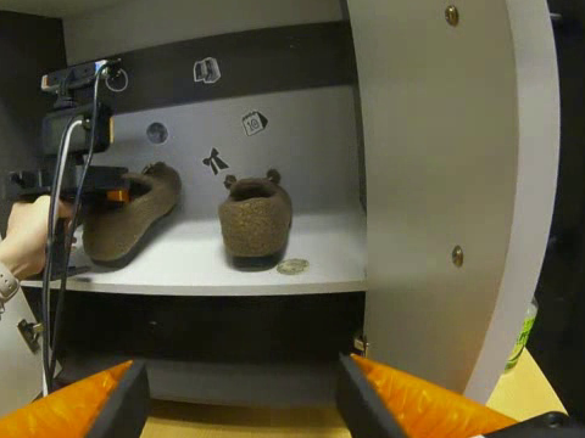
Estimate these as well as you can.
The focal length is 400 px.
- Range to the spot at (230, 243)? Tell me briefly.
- Somewhere near 45.6 centimeters.
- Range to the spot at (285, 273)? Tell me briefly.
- Somewhere near 43.5 centimeters.
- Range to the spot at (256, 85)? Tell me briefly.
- Somewhere near 60.5 centimeters.
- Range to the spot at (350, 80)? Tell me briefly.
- Somewhere near 59.5 centimeters.
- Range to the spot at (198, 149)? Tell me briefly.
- Somewhere near 65.1 centimeters.
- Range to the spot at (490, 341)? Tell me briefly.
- Somewhere near 11.5 centimeters.
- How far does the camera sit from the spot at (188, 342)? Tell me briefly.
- Maybe 55.6 centimeters.
